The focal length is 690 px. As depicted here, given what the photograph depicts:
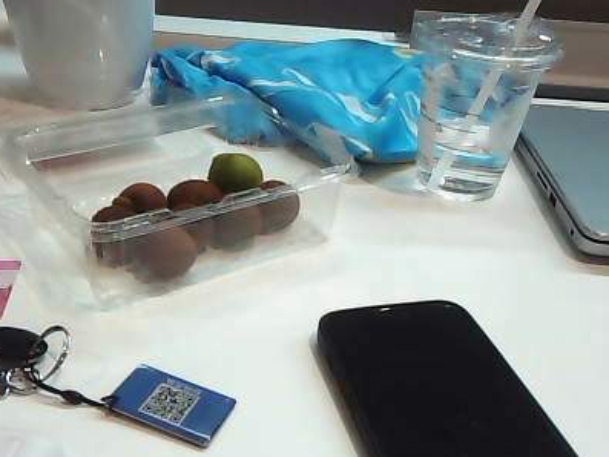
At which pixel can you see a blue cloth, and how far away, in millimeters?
(295, 80), 566 millimeters

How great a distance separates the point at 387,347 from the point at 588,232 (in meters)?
0.172

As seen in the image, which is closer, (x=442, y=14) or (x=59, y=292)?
(x=59, y=292)

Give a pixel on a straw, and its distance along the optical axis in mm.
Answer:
(479, 105), 455 mm

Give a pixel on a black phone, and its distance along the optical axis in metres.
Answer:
(479, 450), 0.280 metres

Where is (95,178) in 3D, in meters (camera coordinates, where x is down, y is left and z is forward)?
(-0.035, 0.145, 0.481)

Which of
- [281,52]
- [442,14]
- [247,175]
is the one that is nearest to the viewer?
[247,175]

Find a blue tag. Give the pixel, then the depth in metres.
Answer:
(172, 404), 0.298 metres

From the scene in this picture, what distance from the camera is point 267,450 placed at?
284mm

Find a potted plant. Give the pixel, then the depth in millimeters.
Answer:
(80,5), 519 millimeters

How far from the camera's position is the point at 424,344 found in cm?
33.5

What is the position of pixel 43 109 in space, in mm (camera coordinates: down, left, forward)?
(-99, 217, 579)

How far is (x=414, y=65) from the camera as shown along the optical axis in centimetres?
63.1

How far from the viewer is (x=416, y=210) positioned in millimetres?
478

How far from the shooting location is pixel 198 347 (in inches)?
13.22

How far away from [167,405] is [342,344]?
0.087 m

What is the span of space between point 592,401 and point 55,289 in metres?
0.274

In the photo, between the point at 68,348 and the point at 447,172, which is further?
the point at 447,172

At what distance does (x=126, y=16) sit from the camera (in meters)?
0.543

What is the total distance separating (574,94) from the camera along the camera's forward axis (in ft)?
2.454

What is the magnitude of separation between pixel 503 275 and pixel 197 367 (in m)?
0.195

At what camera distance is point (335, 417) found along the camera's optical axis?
0.303 meters
